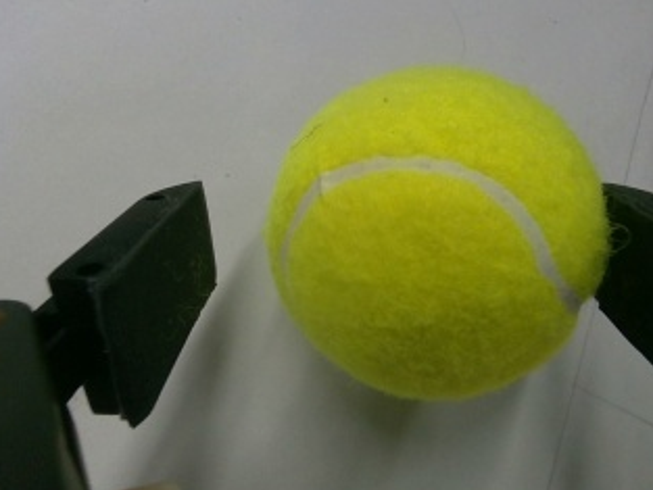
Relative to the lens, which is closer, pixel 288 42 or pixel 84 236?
pixel 84 236

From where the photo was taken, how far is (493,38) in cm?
16.7

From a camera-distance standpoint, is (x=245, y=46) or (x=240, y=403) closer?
(x=240, y=403)

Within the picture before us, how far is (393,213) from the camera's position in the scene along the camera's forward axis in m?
0.07

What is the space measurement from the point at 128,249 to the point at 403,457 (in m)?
0.08

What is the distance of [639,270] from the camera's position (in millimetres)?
75

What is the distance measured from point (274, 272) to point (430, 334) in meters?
0.03

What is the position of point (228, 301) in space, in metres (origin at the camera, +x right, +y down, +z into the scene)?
(-0.025, 0.015, 0.120)

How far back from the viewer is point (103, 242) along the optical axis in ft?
0.25

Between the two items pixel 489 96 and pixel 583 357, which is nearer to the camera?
pixel 489 96

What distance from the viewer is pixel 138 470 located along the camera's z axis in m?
0.10

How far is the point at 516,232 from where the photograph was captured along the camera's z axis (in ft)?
0.21

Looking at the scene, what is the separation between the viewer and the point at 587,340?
122mm

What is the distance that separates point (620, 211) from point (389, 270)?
4.8cm

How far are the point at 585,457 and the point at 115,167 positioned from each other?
14.8 cm

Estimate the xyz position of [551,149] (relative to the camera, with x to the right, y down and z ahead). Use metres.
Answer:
(0.036, -0.015, 0.069)

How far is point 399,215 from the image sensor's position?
0.07 meters
